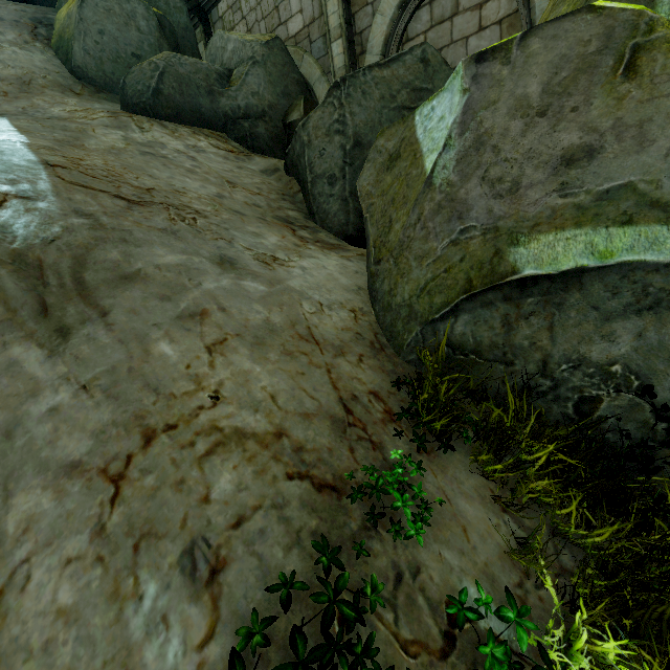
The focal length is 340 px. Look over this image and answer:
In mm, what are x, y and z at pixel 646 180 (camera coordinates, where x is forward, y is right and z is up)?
(2066, 1921, 952)

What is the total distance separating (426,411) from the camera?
2383 mm

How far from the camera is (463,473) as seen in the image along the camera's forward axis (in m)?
2.20

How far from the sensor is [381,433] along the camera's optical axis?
89.3 inches

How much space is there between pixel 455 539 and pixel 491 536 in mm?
239

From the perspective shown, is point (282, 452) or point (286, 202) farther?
point (286, 202)

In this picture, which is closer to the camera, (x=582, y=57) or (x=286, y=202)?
(x=582, y=57)

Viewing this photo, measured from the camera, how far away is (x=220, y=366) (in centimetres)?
231

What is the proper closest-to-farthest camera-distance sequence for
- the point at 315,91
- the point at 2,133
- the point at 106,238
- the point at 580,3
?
the point at 106,238 → the point at 580,3 → the point at 2,133 → the point at 315,91

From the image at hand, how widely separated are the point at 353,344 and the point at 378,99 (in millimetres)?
4048

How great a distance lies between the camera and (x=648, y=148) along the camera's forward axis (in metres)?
2.07

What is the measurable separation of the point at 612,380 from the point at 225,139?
309 inches

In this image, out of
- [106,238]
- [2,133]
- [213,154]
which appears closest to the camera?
[106,238]

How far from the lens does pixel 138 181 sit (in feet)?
13.2

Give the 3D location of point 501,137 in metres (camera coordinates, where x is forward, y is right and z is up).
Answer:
(2.53, 1.26, 1.49)

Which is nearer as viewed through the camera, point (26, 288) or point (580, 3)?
point (26, 288)

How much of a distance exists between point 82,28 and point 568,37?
981 cm

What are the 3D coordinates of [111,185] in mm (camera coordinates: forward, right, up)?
(3629, -2421, 1616)

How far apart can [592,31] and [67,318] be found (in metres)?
4.06

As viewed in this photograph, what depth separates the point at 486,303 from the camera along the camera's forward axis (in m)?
2.59

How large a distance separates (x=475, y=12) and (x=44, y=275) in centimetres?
837

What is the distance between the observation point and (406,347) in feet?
9.39

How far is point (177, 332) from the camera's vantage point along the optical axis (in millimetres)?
2430
